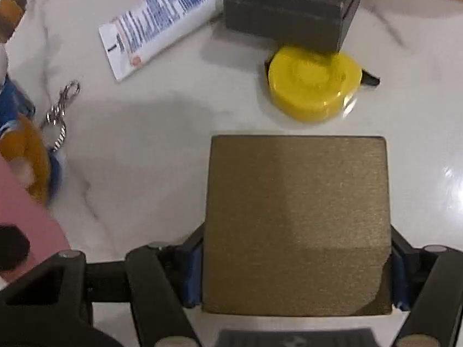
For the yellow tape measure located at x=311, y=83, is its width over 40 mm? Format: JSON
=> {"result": true}
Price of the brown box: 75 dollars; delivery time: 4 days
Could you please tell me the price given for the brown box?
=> 75 dollars
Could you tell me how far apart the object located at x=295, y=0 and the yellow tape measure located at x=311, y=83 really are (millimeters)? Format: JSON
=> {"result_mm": 50}
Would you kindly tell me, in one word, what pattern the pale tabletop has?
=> Marbled
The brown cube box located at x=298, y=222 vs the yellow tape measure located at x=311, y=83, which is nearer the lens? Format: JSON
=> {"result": "brown cube box"}
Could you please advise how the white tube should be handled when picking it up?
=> Gently, without squeezing it
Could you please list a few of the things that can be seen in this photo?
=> Brown box, yellow round object, tube, metal chain
